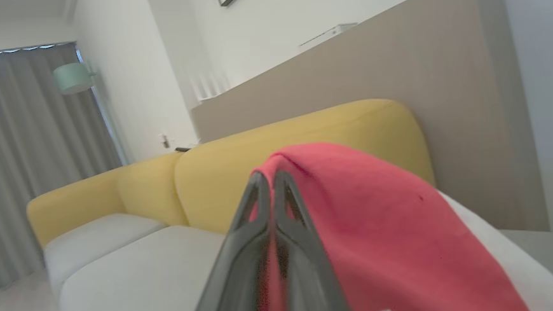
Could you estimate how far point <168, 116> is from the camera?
I'd say 199cm.
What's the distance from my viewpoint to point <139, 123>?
241cm from the camera.
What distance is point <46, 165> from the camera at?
I'd say 278cm.
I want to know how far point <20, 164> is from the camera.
The camera is 266cm from point <20, 164>.
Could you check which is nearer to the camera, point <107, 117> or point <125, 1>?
The nearer one is point <125, 1>.
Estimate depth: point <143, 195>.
189cm or so.
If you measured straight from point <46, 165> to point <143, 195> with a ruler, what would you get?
Straight line: 159cm.
